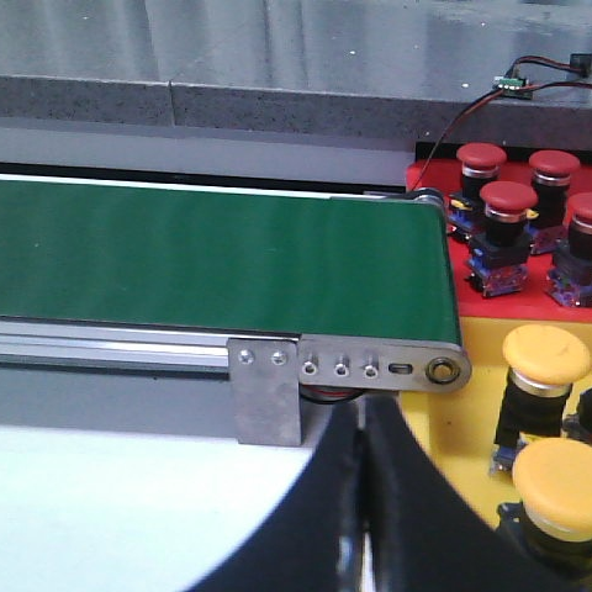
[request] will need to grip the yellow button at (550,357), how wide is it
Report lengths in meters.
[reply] Around 0.037m across.
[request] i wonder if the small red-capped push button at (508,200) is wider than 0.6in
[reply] yes
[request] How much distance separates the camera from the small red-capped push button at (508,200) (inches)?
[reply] Roughly 15.7in.
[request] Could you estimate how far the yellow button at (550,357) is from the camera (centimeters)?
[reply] 26.5cm.
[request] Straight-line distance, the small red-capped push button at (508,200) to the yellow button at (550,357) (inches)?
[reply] roughly 6.3in
